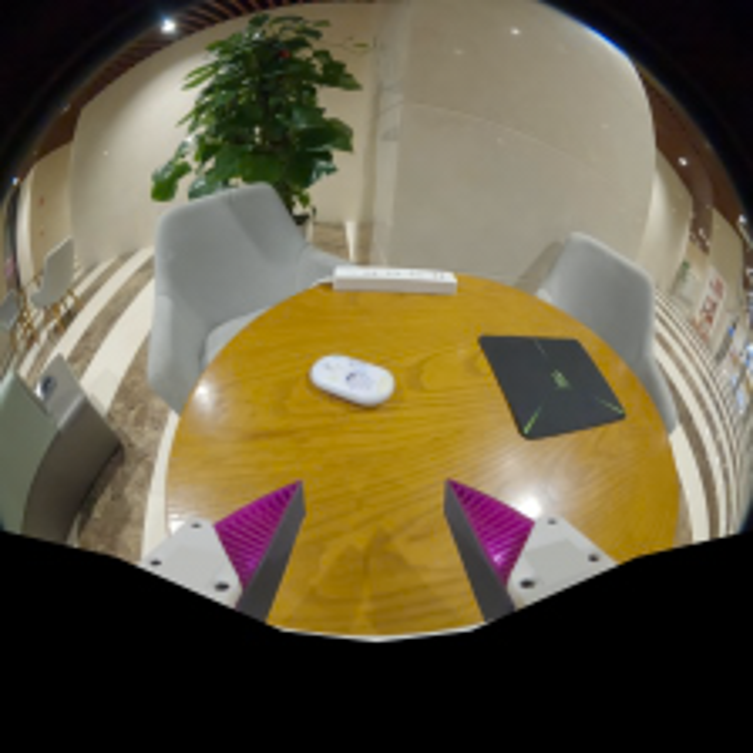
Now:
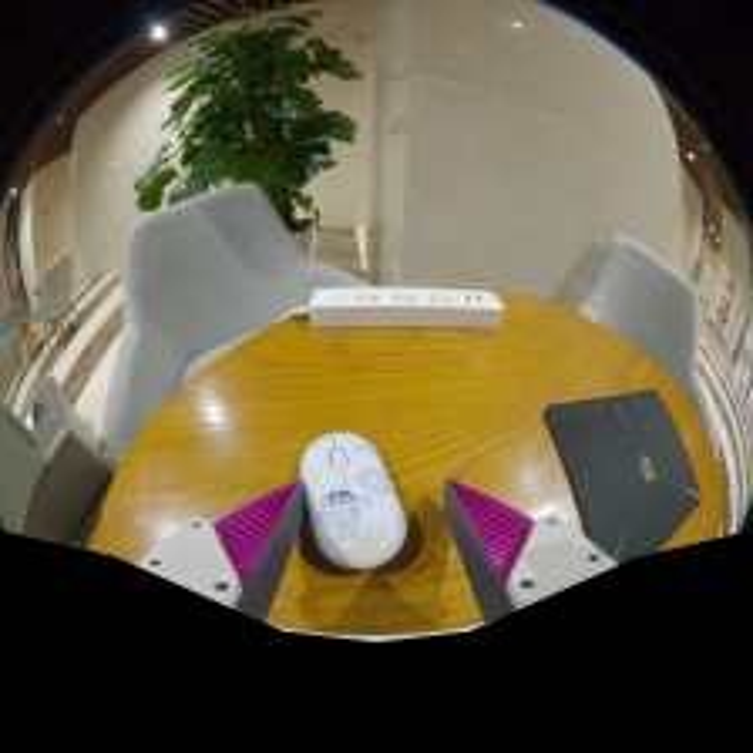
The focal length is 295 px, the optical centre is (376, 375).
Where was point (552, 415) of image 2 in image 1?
[485, 342]
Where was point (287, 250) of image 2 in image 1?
[296, 240]
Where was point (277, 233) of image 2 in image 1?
[287, 226]
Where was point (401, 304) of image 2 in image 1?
[391, 277]
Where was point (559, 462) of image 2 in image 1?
[487, 363]
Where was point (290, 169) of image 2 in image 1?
[296, 171]
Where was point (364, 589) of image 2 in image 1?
[375, 411]
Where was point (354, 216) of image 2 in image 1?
[344, 212]
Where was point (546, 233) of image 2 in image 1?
[510, 232]
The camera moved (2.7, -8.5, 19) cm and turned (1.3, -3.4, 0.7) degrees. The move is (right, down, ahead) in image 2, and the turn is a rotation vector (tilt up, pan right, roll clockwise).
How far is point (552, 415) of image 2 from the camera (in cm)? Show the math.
Same point in image 1: (485, 342)
Lens distortion: too large to triangulate
Depth by eye ≈ 24.6 cm
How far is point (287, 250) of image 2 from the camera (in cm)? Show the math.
Same point in image 1: (296, 240)
Lens distortion: too large to triangulate
Depth by eye ≈ 79.4 cm
